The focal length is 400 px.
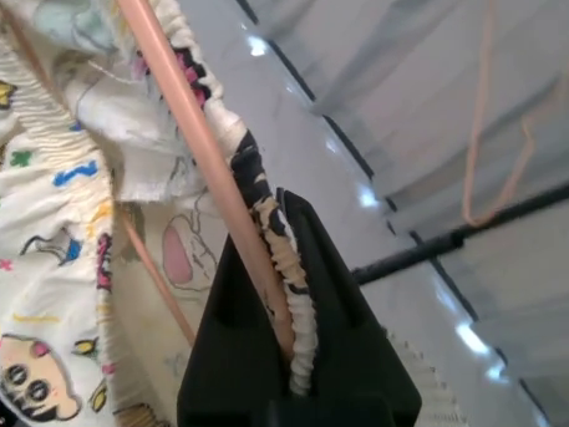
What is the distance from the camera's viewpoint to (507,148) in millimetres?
1220

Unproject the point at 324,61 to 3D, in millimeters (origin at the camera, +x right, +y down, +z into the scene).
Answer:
(147, -575, 1550)

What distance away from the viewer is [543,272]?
52.41 inches

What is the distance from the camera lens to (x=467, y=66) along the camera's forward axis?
122.0 cm

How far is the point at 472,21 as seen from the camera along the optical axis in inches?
45.51

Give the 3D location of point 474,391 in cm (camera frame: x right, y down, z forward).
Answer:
(66.8, 63.0, 149.7)

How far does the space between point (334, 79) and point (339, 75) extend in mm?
36

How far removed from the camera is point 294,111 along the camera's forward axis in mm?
1601

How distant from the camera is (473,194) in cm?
132.7

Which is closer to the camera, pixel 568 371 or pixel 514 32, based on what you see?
pixel 514 32

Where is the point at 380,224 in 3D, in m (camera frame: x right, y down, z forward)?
(0.359, 0.043, 1.588)

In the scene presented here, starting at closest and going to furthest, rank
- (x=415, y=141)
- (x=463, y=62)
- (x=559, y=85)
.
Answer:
1. (x=559, y=85)
2. (x=463, y=62)
3. (x=415, y=141)

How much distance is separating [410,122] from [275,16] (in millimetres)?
654

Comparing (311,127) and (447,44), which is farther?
(311,127)

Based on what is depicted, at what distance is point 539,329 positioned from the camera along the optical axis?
1404 millimetres

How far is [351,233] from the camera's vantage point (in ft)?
4.94

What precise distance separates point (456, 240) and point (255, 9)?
1.40 m

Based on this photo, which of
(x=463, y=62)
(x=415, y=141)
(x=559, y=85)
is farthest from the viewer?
(x=415, y=141)

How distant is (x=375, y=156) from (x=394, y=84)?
288 millimetres

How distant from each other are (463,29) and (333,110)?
0.54 m

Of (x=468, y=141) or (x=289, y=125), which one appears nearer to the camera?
(x=468, y=141)

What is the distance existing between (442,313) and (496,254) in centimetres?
29.8

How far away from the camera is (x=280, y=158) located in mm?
1483
